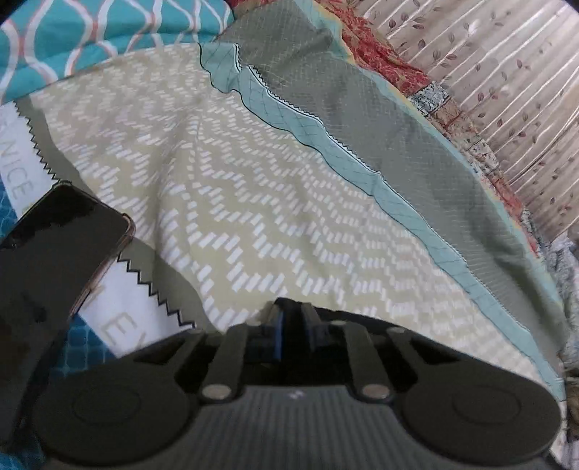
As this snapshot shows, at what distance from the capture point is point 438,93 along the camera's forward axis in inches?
29.58

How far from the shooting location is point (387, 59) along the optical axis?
2.380ft

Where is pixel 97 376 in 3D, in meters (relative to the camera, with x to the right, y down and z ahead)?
(-0.057, 0.037, 0.056)

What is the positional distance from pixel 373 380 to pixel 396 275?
0.706 ft

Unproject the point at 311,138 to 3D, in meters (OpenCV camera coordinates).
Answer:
(0.020, -0.158, 0.364)

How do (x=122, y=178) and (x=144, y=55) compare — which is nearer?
(x=122, y=178)

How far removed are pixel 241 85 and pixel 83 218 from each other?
332 mm

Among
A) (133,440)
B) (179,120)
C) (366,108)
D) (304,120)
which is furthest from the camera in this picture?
(366,108)

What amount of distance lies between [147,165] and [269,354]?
0.177m

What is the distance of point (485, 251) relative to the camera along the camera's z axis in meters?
0.528

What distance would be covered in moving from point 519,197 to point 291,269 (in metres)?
1.506

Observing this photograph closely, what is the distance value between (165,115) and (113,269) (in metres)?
0.189

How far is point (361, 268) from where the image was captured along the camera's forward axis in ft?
0.788

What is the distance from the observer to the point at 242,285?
0.166 metres

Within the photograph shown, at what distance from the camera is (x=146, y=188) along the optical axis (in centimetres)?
16.9

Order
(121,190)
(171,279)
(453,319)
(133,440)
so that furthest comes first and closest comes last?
(453,319)
(121,190)
(171,279)
(133,440)

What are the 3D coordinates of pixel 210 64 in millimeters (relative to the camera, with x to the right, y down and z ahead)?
(-140, -298, 348)

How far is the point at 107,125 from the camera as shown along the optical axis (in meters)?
0.184

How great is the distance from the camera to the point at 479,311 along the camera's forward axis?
36.5cm

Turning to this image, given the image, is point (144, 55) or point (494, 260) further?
point (494, 260)

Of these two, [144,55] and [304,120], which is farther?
[304,120]

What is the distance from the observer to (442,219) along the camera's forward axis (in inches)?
18.49

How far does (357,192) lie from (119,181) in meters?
0.272
